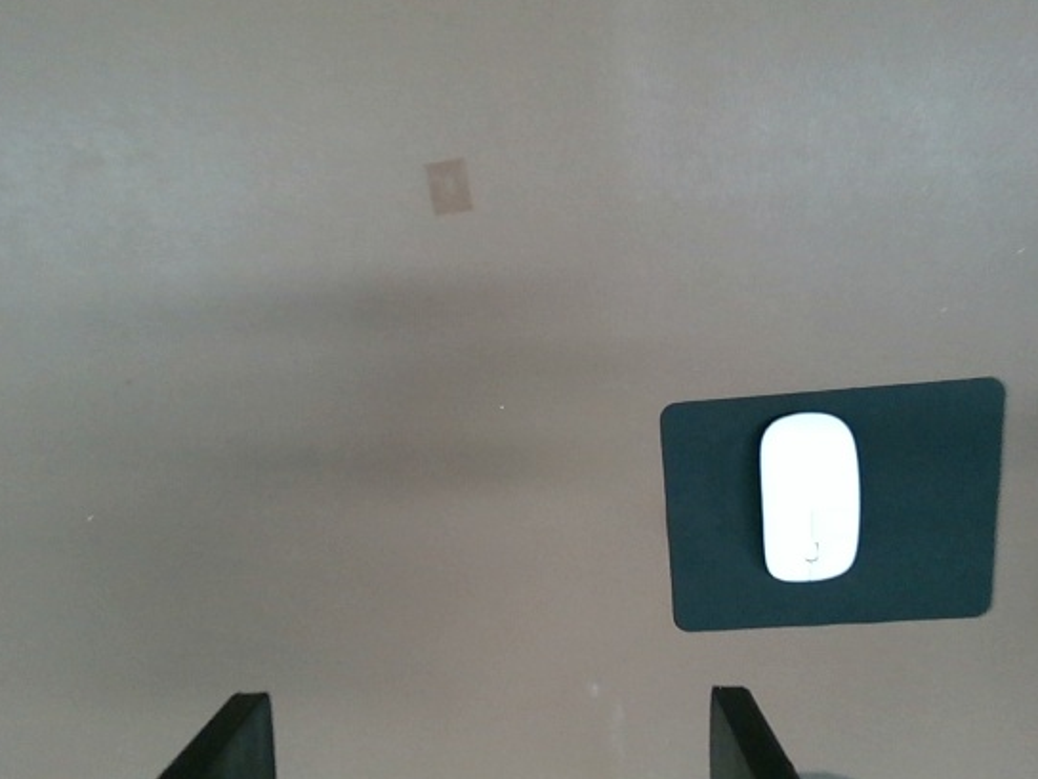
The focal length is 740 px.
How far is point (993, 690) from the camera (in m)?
0.498
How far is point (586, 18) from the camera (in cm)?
40.4
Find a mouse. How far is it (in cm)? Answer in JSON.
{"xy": [809, 453], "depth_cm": 44.8}
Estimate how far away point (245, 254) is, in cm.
45.9
